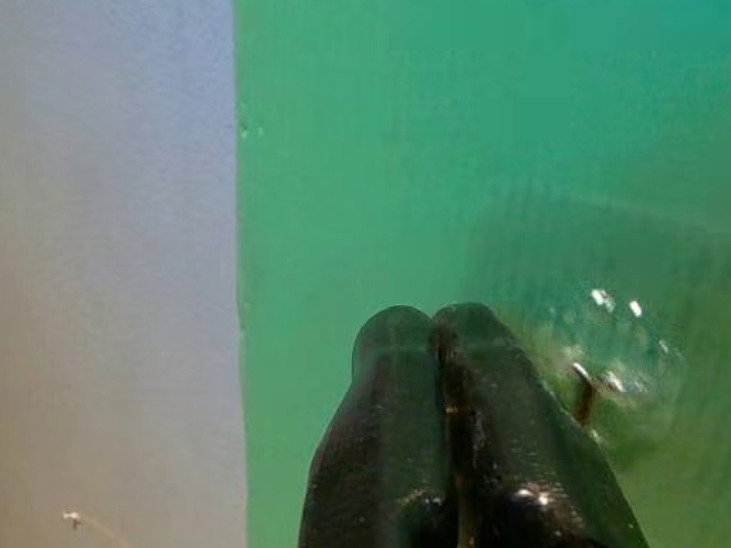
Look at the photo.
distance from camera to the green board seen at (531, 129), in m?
0.097 m
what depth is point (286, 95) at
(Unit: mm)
139 mm
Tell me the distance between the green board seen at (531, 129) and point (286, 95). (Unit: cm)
6.6 cm
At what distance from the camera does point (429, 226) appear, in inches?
4.6 in
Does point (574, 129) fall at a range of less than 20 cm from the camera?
Yes
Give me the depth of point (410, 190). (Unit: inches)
4.7 in
